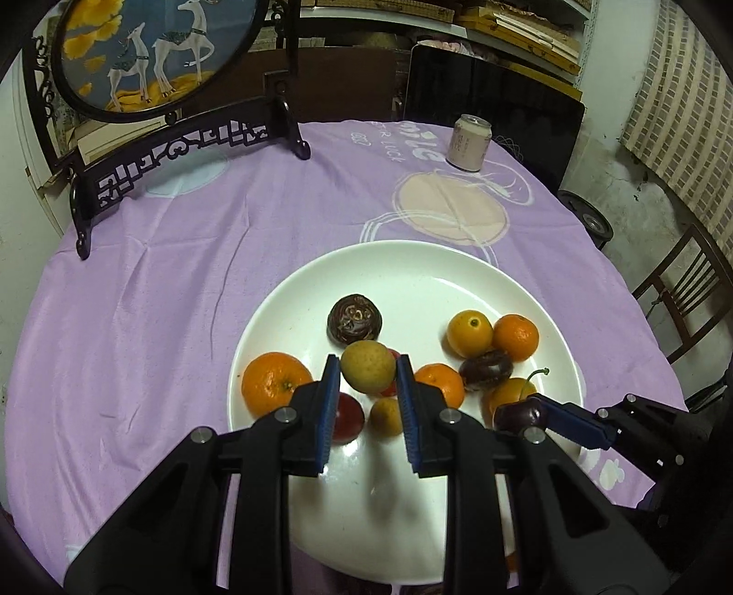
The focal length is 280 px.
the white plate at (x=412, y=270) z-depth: 24.1cm
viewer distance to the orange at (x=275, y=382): 14.3cm
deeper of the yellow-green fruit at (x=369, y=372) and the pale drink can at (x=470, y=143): the pale drink can
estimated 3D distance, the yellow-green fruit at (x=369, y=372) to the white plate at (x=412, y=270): 14.1cm
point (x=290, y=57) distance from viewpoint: 30.3cm
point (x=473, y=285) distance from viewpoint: 23.9cm
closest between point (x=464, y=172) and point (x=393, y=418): point (x=393, y=418)
